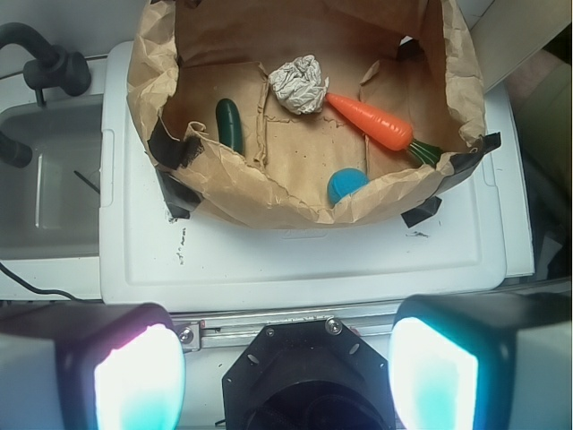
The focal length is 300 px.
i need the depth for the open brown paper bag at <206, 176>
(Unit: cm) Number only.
18.8

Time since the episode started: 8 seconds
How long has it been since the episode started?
It has been 8 seconds since the episode started.

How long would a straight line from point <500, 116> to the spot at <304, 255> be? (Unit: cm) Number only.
26.1

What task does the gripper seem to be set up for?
Picking up or sorting small objects

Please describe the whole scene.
A gripper with two brightly glowing fingertips is over a white surface, facing an open brown paper container held with black tape. Inside are a toy-like carrot, a dark green cucumber-shaped item, a crumpled whitish ball and a round blue object. A grey sink with a dark faucet is on the left.

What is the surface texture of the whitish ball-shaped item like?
Crumpled and wrinkled

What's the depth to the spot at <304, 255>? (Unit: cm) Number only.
29.0

